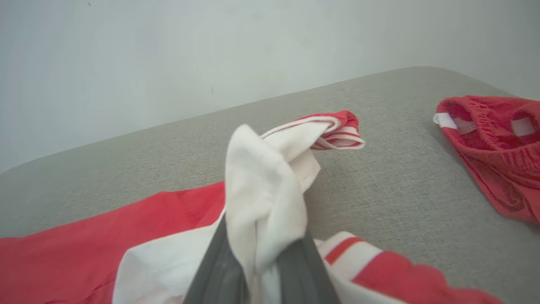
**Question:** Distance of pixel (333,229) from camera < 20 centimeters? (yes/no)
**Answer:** Yes.

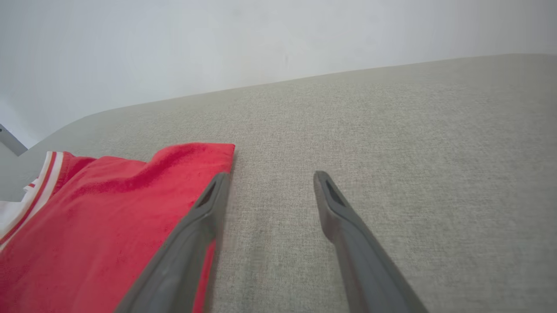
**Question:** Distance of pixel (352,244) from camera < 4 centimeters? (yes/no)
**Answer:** No.

